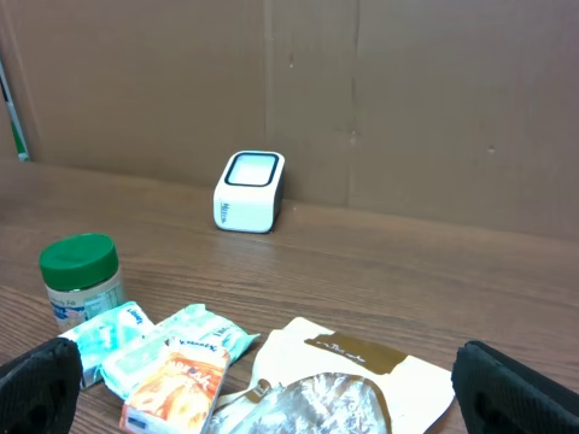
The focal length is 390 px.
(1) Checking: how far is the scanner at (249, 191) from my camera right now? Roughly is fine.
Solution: Approximately 55 centimeters
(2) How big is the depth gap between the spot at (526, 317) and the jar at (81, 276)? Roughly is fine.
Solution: Approximately 7 centimeters
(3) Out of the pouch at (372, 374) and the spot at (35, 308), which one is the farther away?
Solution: The spot at (35, 308)
